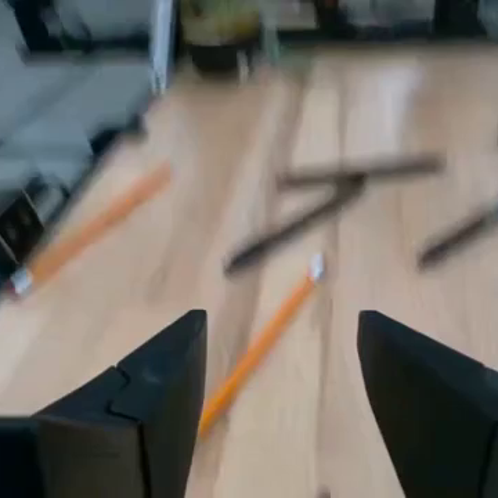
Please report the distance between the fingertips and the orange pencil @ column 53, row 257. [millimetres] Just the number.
281

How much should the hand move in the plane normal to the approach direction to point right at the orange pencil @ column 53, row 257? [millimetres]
154 to the left, then 70 down

